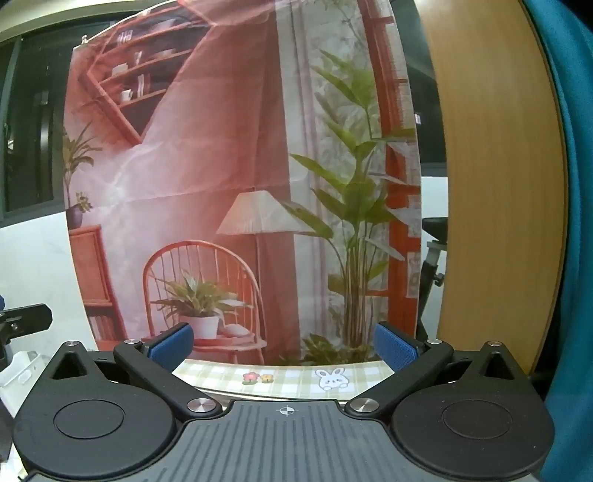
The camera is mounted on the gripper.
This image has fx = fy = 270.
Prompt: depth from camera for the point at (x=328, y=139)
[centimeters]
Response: Approx. 71.6 centimeters.

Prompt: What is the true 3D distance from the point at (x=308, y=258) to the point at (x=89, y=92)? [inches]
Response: Approx. 39.8 inches.

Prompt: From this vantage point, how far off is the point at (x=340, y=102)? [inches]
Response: Approx. 27.0 inches.

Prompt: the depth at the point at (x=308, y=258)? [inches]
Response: Approx. 31.5 inches.

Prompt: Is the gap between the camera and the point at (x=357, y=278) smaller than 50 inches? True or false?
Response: True.

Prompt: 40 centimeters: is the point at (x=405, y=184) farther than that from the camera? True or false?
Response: True.

